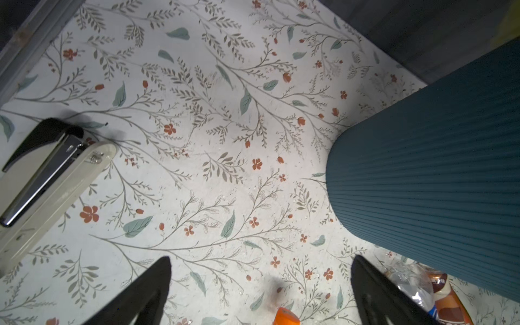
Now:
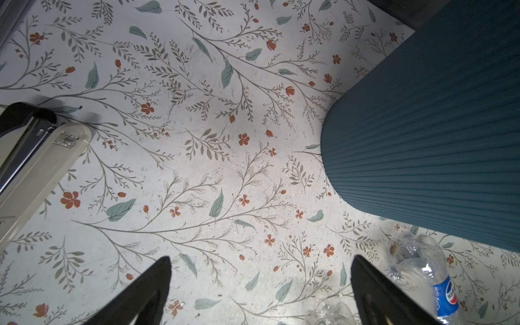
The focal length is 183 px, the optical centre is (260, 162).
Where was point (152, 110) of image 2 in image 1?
[174, 131]
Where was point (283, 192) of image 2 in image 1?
[290, 216]
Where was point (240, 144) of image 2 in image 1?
[254, 168]
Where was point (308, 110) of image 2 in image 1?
[317, 140]
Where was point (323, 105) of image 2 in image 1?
[330, 136]
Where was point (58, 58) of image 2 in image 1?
[89, 75]
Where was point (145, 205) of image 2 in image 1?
[161, 223]
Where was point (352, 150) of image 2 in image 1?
[358, 186]
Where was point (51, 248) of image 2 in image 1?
[66, 261]
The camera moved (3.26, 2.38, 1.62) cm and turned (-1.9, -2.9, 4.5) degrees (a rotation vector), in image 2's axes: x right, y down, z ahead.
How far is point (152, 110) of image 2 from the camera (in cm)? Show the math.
Match in image 1: (174, 131)
Lens distortion: small
Corrected for the turn = (174, 131) rotated by (1.9, 2.9, -4.5) degrees = (182, 132)
Disparity in x = 182 - 152 = 30 px
Pixels from centre = 182 - 260 = -78 px
Depth = (focal length * move right - pixels from centre * move ahead) / disparity = (183 * 3.26 - (-78) * 1.62) / 30 = (596.58 - (-126.36)) / 30 = 722.94 / 30 = 24.1 cm
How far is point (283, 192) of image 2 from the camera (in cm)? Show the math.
Match in image 1: (290, 216)
Lens distortion: small
Corrected for the turn = (290, 216) rotated by (1.9, 2.9, -4.5) degrees = (303, 207)
Disparity in x = 303 - 283 = 20 px
Pixels from centre = 303 - 260 = 43 px
Depth = (focal length * move right - pixels from centre * move ahead) / disparity = (183 * 3.26 - 43 * 1.62) / 20 = (596.58 - 69.66) / 20 = 526.92 / 20 = 26.3 cm
